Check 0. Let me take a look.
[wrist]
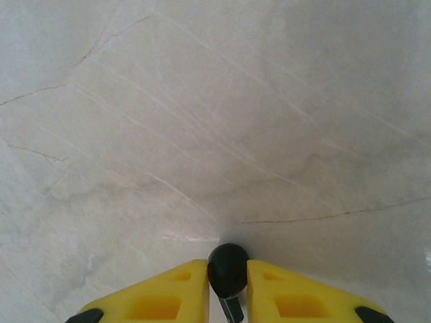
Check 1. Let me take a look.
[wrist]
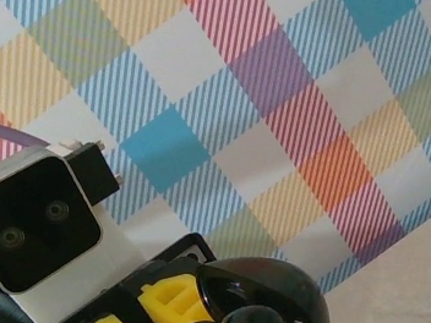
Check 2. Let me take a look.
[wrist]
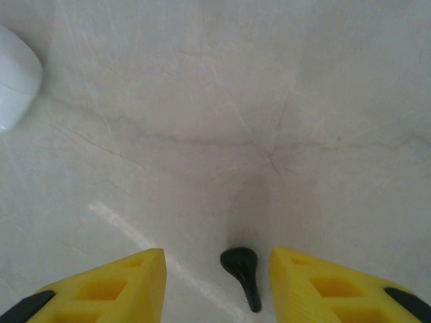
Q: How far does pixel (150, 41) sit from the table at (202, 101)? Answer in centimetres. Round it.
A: 4 cm.
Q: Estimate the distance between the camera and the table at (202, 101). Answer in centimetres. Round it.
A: 12 cm.
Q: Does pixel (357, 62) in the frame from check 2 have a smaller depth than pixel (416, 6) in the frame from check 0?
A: No.
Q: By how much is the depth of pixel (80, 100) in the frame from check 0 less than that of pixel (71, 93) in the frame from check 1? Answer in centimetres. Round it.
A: 52 cm.
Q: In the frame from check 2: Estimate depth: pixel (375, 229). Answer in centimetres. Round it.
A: 11 cm.
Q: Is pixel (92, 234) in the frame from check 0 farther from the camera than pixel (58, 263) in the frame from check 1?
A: No.
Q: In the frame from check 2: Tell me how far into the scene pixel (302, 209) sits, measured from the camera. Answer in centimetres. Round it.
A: 11 cm.
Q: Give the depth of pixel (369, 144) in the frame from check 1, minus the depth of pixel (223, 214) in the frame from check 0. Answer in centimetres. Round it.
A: 60 cm.
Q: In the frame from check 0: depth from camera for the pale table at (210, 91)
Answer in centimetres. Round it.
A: 8 cm.
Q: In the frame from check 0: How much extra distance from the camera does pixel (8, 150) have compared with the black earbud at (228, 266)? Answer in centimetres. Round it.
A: 3 cm.
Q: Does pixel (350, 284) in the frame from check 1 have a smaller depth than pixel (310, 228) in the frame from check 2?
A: No.
